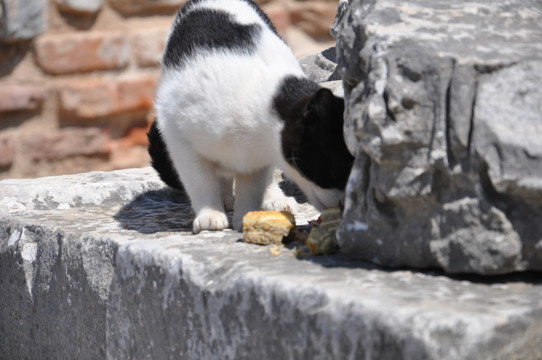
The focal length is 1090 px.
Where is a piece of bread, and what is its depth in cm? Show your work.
Location: (267, 227)
Edge pixels: (243, 230), (294, 223)
Size in pixels = sqrt((294 - 243)**2 + (230 - 223)**2) = 51 px
Actual size ~ 5.2 cm
Distance from the camera = focal length * actual size / size in pixels = 1090 * 5.2 / 51 = 111.1 cm
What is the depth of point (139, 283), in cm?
108.7
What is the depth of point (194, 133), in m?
1.246
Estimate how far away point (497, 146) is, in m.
0.922
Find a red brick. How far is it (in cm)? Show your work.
Location: (107, 96)
Edge pixels: (59, 102), (154, 90)
Size in pixels = sqrt((154 - 59)**2 + (102 - 90)**2) = 96 px
Actual size ~ 15.9 cm
Distance from the camera = focal length * actual size / size in pixels = 1090 * 15.9 / 96 = 180.5 cm
